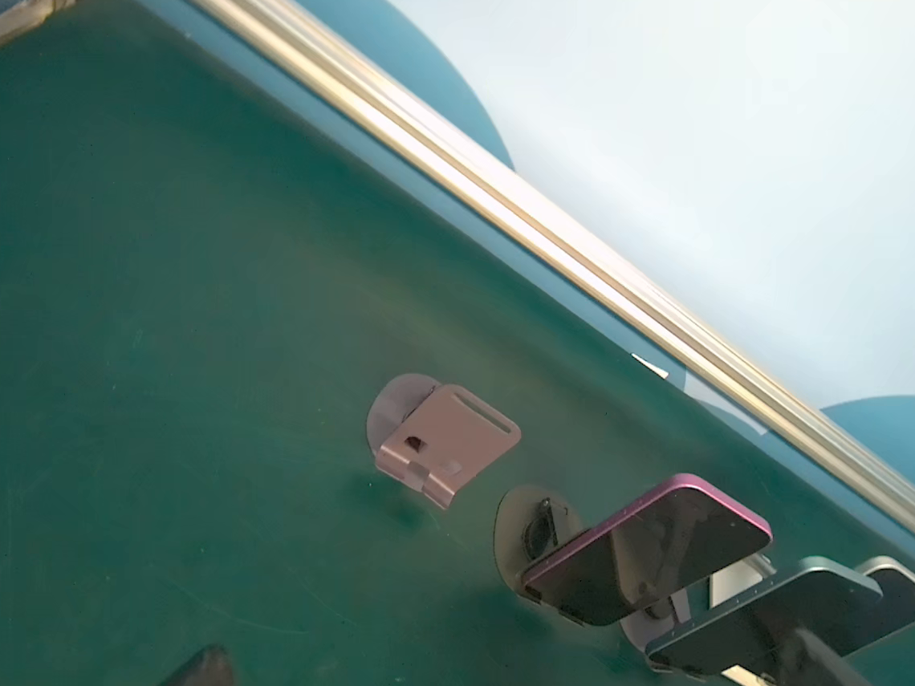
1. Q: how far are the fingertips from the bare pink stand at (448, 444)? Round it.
24 cm.
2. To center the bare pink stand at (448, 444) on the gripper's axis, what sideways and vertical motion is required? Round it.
3 cm to the left and 11 cm down.
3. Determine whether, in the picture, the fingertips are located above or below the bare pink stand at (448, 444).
Below.
